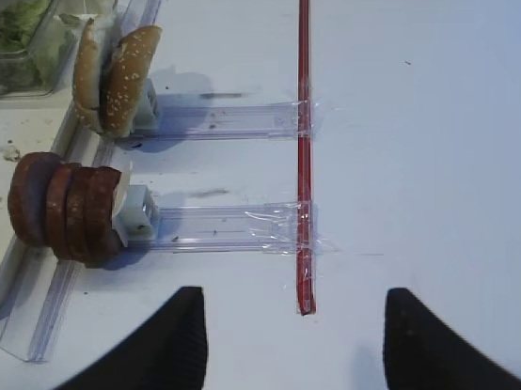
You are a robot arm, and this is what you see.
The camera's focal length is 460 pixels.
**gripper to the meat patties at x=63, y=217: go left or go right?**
It's left for the meat patties at x=63, y=217.

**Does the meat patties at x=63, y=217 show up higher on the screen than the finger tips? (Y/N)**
Y.

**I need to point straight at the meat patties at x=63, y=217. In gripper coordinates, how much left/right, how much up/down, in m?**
Shift 0.139 meters to the left and 0.041 meters down.

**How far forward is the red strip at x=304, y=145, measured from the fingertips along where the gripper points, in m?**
0.273 meters.

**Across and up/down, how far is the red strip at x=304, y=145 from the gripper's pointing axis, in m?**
The alignment correction needed for the red strip at x=304, y=145 in the tool frame is 0.009 meters to the right and 0.028 meters down.

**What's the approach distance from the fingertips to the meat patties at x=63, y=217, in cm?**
The meat patties at x=63, y=217: 15.7 centimeters.

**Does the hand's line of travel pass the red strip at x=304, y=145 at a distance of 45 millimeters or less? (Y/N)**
Y

